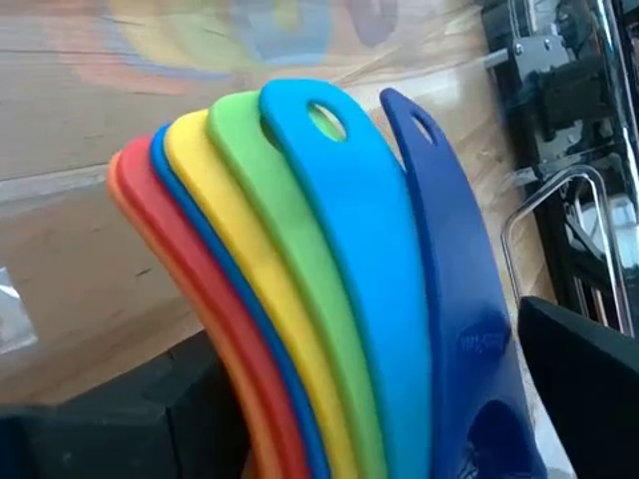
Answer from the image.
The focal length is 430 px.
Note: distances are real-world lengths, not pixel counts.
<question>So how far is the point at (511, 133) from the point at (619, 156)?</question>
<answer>0.084m</answer>
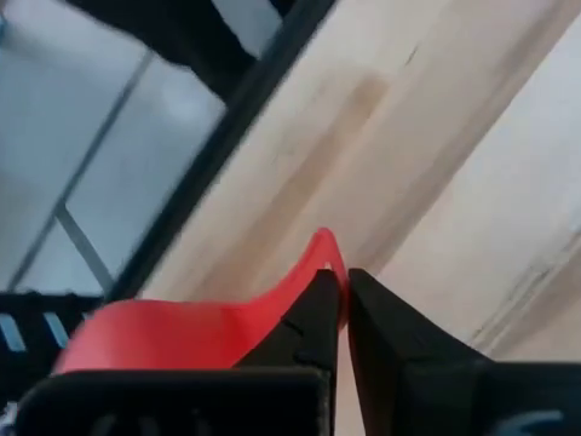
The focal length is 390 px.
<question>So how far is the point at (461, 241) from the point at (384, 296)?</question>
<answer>0.063m</answer>
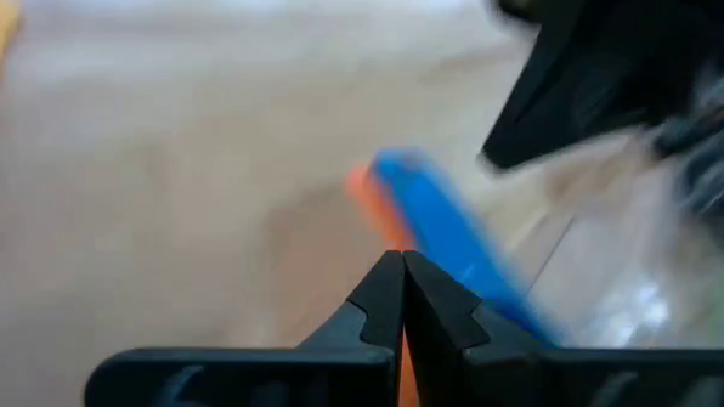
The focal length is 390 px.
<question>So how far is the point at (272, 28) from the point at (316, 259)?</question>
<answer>0.136m</answer>
